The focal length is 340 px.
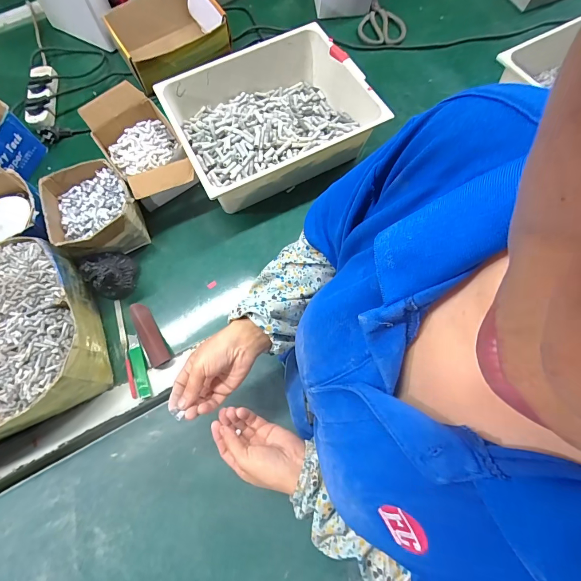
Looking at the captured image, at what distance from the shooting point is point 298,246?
0.420 m

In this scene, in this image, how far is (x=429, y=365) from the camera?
22.4 cm

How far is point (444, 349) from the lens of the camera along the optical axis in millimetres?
214

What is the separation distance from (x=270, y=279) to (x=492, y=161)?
0.271 metres

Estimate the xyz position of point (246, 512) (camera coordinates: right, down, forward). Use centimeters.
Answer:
(-7.0, 33.3, 53.7)

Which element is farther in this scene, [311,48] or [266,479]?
[311,48]

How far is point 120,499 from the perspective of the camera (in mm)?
531

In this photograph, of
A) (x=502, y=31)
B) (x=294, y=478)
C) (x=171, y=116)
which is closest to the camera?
(x=294, y=478)

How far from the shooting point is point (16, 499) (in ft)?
1.700

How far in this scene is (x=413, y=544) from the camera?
0.791ft

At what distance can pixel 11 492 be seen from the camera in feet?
1.696

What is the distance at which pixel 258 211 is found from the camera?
659 mm

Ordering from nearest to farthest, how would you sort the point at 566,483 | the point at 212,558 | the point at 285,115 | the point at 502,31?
the point at 566,483 → the point at 212,558 → the point at 285,115 → the point at 502,31

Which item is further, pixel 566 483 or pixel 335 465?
pixel 335 465

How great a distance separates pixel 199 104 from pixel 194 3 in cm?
29.6

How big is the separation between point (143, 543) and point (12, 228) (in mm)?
572

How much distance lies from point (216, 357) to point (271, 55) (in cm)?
63.6

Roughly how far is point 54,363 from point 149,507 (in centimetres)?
26.6

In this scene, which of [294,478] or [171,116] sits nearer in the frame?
[294,478]

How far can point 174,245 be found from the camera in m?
0.640

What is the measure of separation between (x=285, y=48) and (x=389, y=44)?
0.265 metres

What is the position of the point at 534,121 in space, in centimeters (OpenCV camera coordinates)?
(13.1, -9.2, 18.9)

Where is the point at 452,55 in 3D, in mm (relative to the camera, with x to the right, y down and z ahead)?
(371, -545, 776)
